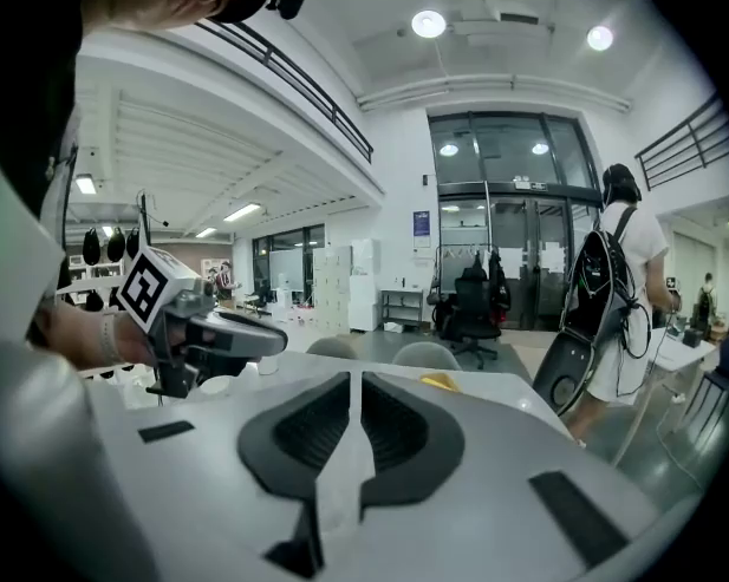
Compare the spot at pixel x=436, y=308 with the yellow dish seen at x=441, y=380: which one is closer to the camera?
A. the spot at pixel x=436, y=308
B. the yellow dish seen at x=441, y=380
B

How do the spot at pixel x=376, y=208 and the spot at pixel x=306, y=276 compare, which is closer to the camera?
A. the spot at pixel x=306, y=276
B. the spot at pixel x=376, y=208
B

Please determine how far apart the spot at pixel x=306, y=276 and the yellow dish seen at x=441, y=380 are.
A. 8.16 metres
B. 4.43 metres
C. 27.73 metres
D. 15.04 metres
B

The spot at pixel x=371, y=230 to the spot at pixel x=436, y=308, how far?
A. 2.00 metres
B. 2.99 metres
A

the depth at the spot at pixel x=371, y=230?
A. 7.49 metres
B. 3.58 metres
B

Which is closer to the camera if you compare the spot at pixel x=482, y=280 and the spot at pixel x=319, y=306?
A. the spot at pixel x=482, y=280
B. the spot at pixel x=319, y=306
A

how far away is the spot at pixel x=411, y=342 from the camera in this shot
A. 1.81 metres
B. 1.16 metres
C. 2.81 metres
C

